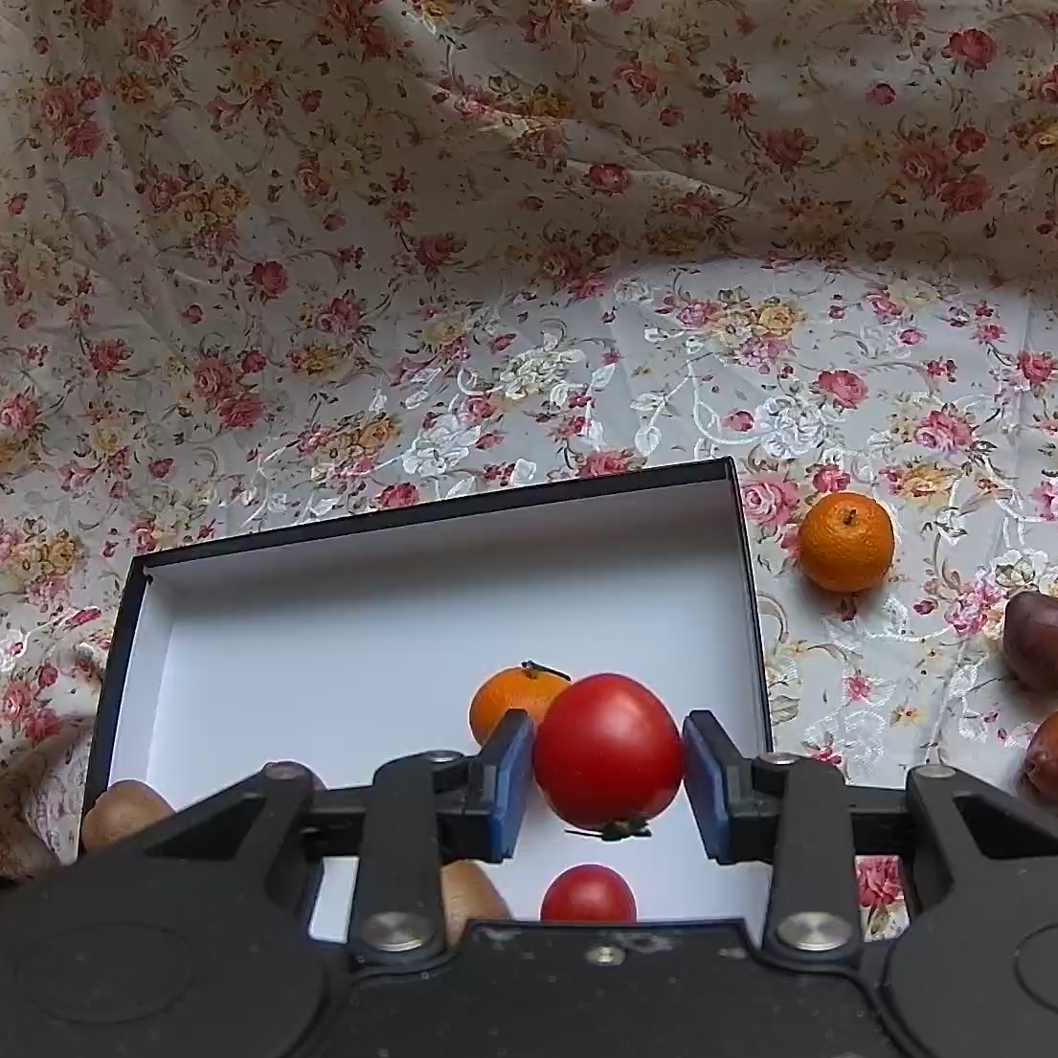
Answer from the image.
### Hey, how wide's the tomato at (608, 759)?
About 0.027m.

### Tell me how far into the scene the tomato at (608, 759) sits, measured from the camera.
It's roughly 0.115m from the lens.

